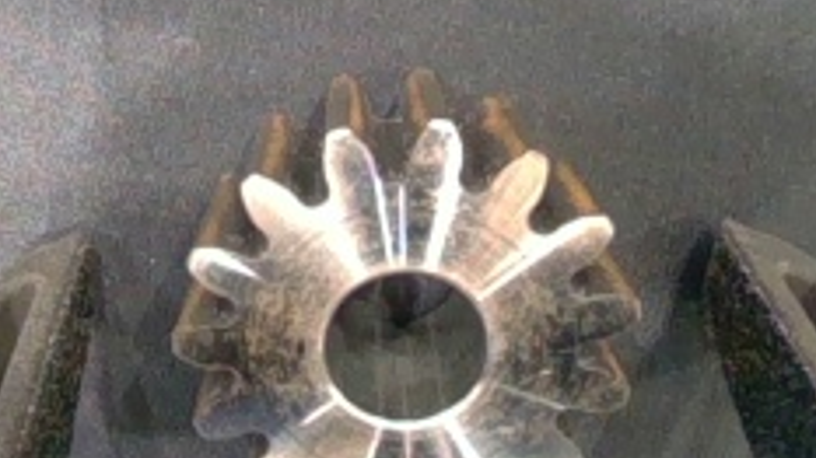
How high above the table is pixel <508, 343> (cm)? 2.3 cm
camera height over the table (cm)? 11.9 cm
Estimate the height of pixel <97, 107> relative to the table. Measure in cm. 0.0 cm
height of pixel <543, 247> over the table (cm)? 2.2 cm
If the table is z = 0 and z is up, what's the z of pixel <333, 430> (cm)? 2.3 cm
